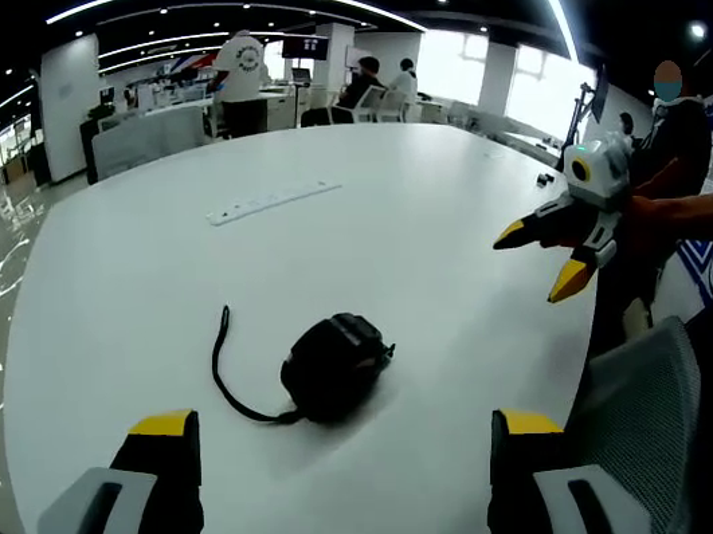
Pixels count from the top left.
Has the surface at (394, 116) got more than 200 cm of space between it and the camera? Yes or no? yes
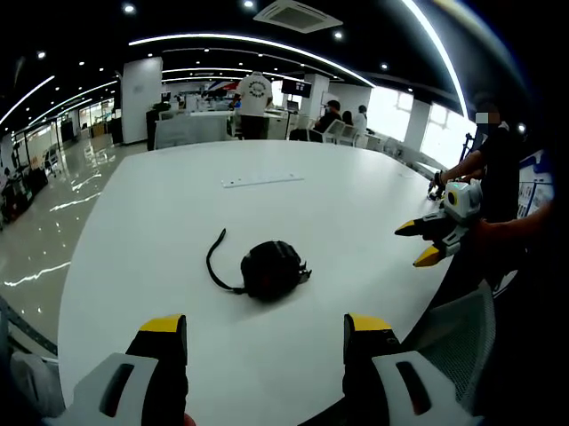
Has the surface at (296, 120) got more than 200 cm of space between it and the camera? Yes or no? yes
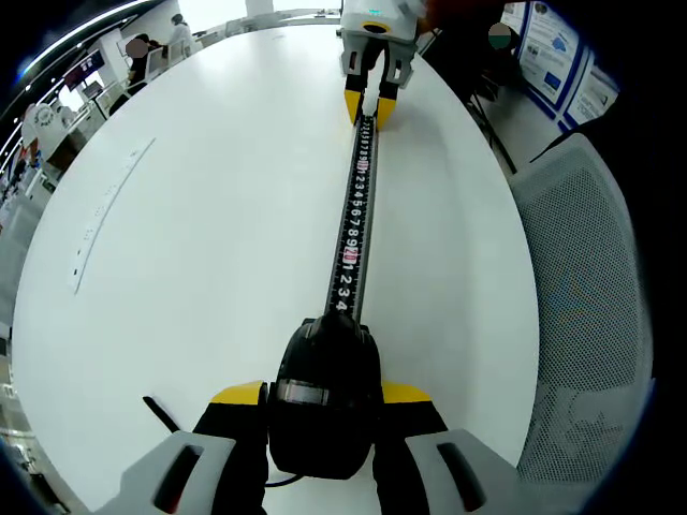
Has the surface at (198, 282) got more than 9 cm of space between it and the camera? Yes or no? yes
